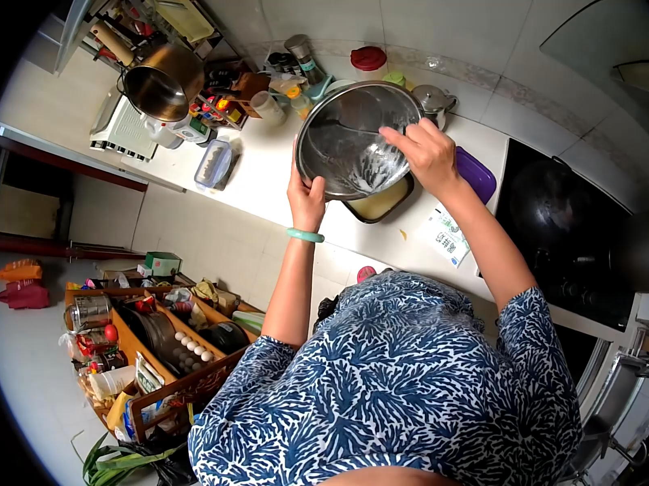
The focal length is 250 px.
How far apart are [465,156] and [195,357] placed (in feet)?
4.310

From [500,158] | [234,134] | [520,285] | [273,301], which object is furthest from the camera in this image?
[234,134]

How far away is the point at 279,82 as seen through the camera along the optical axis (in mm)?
691

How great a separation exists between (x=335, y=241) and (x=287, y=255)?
1.191 ft

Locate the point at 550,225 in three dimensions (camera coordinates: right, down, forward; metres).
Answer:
(0.546, -0.043, 0.417)

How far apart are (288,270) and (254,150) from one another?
596 mm

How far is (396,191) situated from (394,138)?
0.280m

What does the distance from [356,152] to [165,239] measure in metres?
2.213

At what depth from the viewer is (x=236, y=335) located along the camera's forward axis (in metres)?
1.129

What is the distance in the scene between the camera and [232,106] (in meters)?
0.767

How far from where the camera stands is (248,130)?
0.837 metres

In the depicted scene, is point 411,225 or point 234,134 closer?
point 411,225

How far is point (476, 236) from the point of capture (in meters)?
0.322

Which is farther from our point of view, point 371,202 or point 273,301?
point 371,202

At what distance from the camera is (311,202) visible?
0.395 meters

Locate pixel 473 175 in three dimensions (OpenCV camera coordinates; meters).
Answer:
(0.424, -0.197, 0.604)

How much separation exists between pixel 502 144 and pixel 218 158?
936 millimetres

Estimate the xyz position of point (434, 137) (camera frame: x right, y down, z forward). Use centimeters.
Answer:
(14.5, -14.4, 28.8)

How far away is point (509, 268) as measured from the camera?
11.45 inches

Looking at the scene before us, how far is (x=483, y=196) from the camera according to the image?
60.7cm

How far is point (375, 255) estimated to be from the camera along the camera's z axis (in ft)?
2.295

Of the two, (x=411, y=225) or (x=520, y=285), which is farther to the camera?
(x=411, y=225)

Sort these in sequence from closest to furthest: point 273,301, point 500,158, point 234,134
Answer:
point 273,301 → point 500,158 → point 234,134
